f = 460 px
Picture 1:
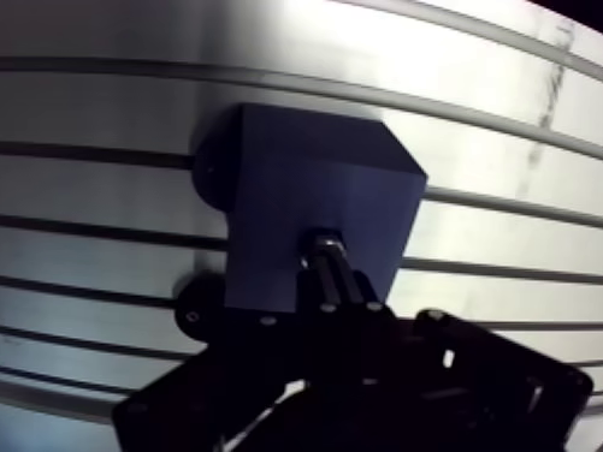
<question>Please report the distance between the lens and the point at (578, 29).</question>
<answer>21.9cm</answer>
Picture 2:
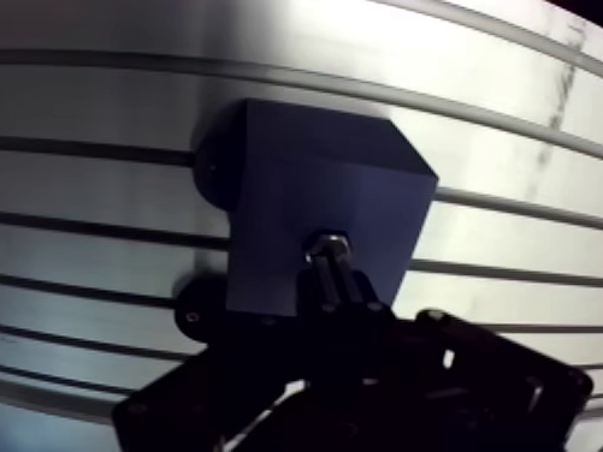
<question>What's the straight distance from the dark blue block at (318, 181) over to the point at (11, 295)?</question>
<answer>23.4cm</answer>
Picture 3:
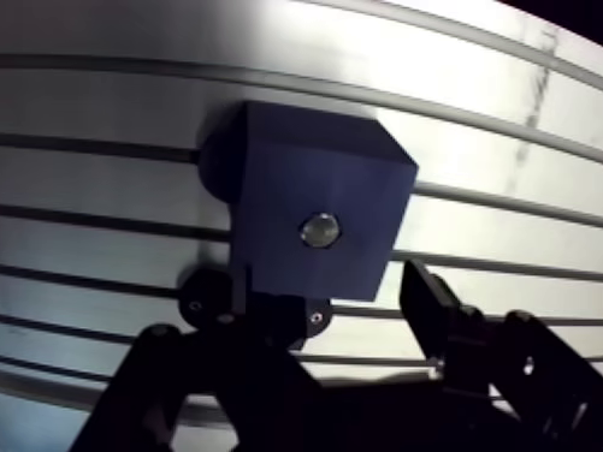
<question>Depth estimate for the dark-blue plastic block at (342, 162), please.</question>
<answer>19.2cm</answer>
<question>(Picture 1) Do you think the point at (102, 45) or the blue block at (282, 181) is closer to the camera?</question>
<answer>the blue block at (282, 181)</answer>
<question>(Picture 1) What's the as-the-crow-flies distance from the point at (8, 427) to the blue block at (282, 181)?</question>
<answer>36.6cm</answer>
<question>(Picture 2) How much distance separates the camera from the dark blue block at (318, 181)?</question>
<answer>16.8cm</answer>
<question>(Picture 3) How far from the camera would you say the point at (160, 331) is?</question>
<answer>12.0cm</answer>
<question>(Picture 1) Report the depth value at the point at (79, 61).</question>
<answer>20.7cm</answer>
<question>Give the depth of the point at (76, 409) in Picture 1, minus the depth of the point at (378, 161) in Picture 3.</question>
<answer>13.7cm</answer>
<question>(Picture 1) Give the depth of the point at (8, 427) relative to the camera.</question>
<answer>33.3cm</answer>
